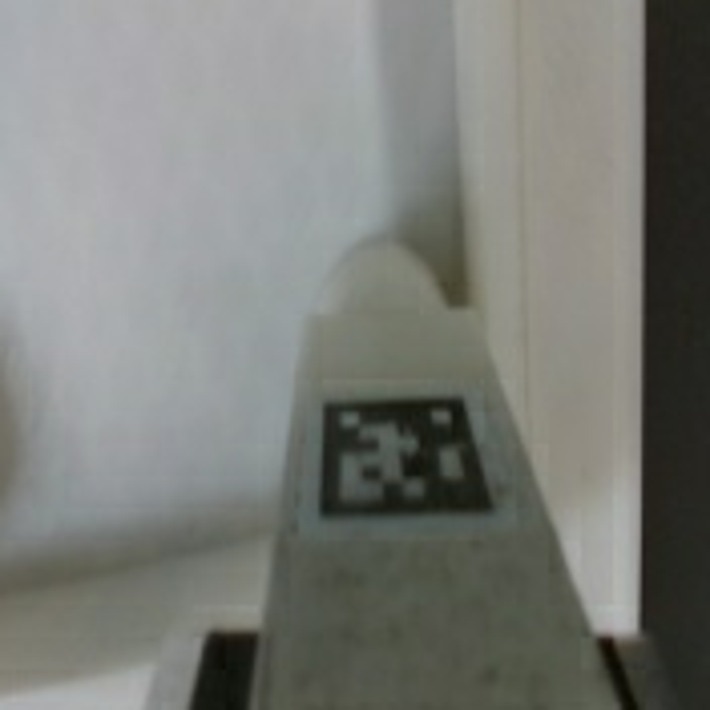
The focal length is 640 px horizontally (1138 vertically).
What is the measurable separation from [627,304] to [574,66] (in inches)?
1.03

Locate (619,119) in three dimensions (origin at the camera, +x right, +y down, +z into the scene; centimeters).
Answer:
(4.5, -2.2, 10.7)

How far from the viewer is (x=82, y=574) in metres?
0.15

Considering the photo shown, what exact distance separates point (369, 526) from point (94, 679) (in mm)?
78

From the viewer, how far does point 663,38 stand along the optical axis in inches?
5.20

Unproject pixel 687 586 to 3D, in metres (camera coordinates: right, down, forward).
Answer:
(0.081, 0.032, 0.156)

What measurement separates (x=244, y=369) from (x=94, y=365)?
0.03 m

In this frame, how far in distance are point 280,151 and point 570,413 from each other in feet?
0.21

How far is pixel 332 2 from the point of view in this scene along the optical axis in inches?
5.00

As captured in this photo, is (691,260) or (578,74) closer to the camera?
(578,74)

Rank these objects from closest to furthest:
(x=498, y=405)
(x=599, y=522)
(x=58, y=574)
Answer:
1. (x=498, y=405)
2. (x=599, y=522)
3. (x=58, y=574)

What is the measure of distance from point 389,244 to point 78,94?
0.07m

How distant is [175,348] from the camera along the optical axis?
0.14 metres

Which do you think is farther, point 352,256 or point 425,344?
point 352,256

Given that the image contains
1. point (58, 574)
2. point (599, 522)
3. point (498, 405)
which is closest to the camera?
point (498, 405)

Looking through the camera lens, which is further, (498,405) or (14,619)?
(14,619)

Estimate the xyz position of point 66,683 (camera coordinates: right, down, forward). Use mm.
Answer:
(-56, 36, 125)

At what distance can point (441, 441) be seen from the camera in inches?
3.28

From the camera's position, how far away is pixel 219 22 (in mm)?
127

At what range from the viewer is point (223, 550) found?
0.14m

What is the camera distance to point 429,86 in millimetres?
131

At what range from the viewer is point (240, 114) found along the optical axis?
130 mm

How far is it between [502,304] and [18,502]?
4.26 inches
